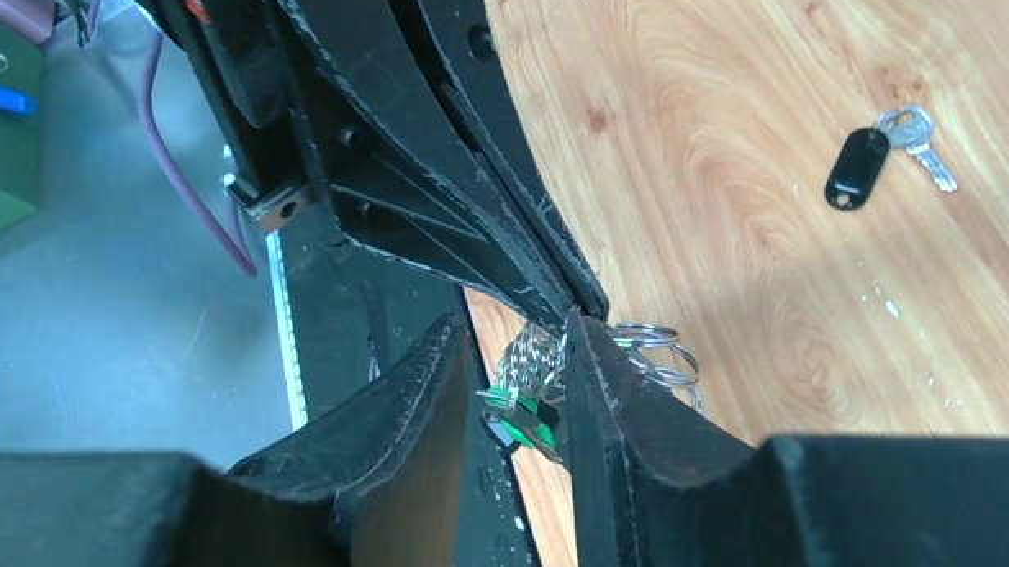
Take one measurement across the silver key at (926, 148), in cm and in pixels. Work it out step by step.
Physical span ≈ 5.2 cm
Edges: (893, 109), (957, 186)
Apparent span = sqrt((957 - 893)^2 + (186 - 109)^2) = 100 px
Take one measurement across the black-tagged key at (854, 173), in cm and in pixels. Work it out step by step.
Physical span ≈ 4.7 cm
Edges: (839, 208), (874, 129)
Apparent span = sqrt((874 - 839)^2 + (208 - 129)^2) = 86 px
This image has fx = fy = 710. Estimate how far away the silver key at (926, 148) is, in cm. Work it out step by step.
Distance = focal length * physical span / apparent span = 710 * 5.2 / 100 = 36.9 cm
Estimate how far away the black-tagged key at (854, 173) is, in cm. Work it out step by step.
Distance = focal length * physical span / apparent span = 710 * 4.7 / 86 = 38.8 cm
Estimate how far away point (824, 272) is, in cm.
36.1
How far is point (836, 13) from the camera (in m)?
0.408
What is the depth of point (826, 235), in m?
0.368
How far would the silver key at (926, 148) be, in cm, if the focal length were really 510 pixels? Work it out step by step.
Distance = focal length * physical span / apparent span = 510 * 5.2 / 100 = 26.5 cm
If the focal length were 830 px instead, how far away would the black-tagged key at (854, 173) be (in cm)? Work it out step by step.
Distance = focal length * physical span / apparent span = 830 * 4.7 / 86 = 45.4 cm
